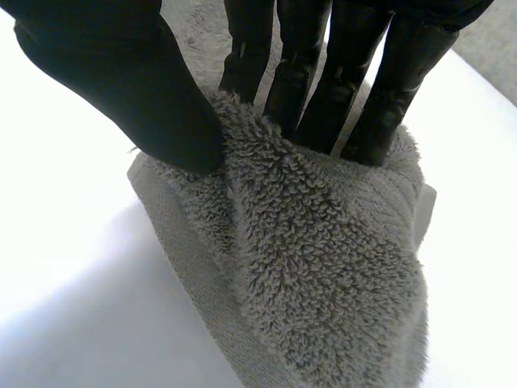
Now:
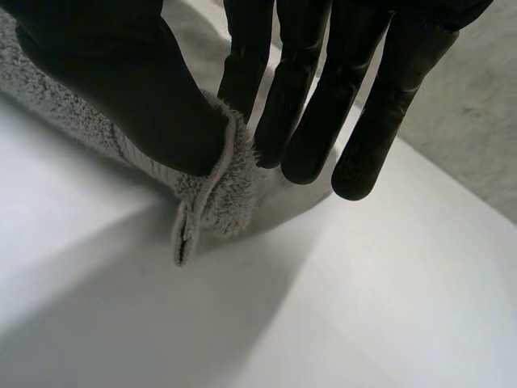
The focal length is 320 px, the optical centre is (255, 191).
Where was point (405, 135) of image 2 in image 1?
[511, 93]
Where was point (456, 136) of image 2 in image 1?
out of view
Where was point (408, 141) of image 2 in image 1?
[514, 100]
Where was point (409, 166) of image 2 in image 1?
[505, 130]
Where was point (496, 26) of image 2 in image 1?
out of view
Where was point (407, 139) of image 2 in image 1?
[513, 98]
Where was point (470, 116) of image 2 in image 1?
out of view
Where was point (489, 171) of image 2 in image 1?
out of view
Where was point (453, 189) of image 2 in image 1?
out of view
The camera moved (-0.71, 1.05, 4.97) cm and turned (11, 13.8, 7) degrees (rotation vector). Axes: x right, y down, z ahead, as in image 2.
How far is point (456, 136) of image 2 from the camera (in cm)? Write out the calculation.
In image 1: out of view, so can't triangulate
Estimated depth ≈ 58.6 cm
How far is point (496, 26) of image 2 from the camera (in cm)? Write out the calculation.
In image 1: out of view, so can't triangulate
Estimated depth ≈ 50.8 cm
